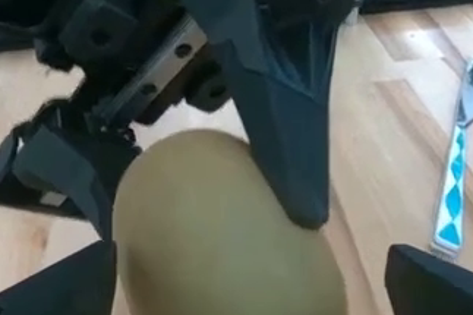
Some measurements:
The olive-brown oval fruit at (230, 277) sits 17mm from the gripper's fingertips.
